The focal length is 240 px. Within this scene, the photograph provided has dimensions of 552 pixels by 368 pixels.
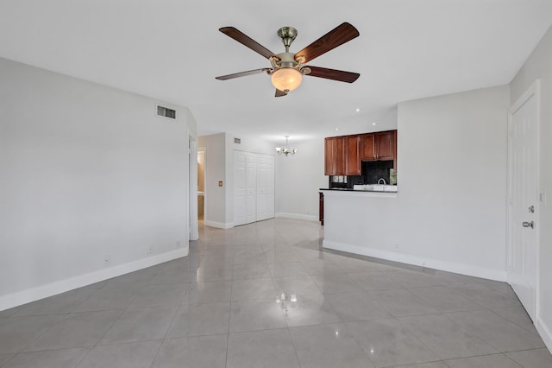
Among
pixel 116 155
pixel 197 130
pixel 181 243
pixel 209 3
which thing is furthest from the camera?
pixel 197 130

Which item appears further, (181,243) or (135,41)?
(181,243)

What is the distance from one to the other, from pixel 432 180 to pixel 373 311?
87.7 inches

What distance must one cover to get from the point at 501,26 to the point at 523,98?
3.37ft

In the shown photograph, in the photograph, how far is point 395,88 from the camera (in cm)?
325

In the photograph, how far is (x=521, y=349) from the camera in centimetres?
192

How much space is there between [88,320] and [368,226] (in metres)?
3.95

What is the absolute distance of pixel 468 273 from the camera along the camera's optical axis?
3.35 meters

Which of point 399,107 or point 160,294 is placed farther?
point 399,107

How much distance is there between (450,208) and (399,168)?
90 centimetres

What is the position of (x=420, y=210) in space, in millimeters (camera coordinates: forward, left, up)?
(3701, -2222, -405)

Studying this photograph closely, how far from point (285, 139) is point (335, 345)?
6042 millimetres

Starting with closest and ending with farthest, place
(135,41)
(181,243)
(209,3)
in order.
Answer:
(209,3) < (135,41) < (181,243)

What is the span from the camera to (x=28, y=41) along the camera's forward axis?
221cm

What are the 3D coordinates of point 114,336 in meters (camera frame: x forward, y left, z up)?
(2.07, 1.39, -1.31)

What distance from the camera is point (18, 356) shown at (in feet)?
6.05

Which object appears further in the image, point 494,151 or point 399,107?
point 399,107

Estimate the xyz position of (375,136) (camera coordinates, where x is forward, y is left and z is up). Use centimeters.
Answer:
(603, -250, 118)

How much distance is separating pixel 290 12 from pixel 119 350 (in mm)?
2917

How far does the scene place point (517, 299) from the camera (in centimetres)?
270

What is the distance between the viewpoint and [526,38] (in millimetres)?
2135

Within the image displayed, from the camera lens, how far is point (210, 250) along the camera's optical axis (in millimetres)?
4562

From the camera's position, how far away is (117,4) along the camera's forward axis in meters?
1.73
